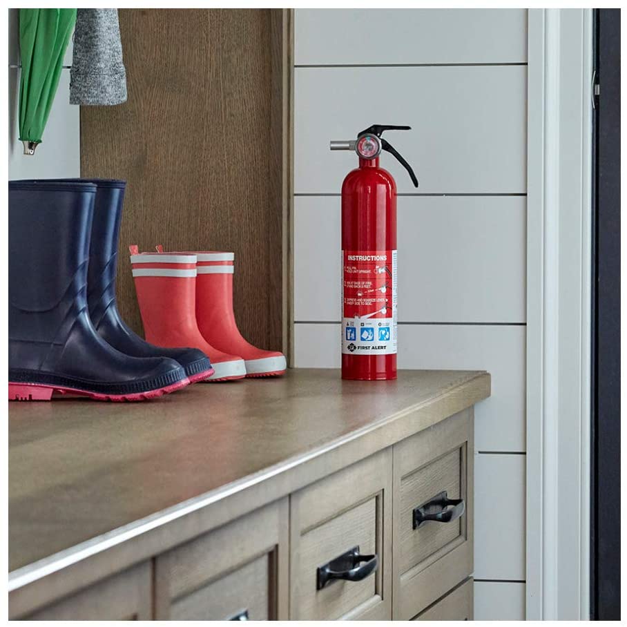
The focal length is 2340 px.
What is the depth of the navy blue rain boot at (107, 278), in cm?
326.0
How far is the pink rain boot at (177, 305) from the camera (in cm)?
343.9
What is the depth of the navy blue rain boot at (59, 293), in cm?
319.5
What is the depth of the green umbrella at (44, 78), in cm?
350.3
